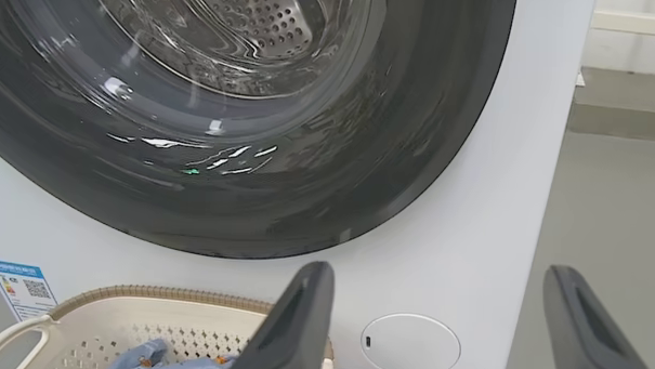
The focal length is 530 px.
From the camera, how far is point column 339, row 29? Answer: 43.2 centimeters
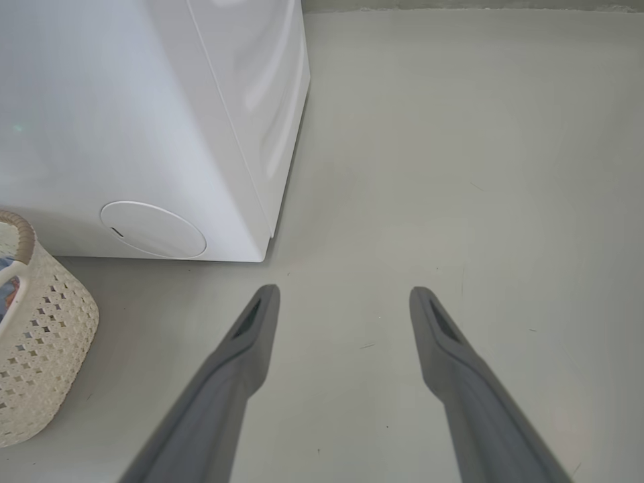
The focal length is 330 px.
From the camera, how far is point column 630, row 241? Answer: 37.0 centimeters
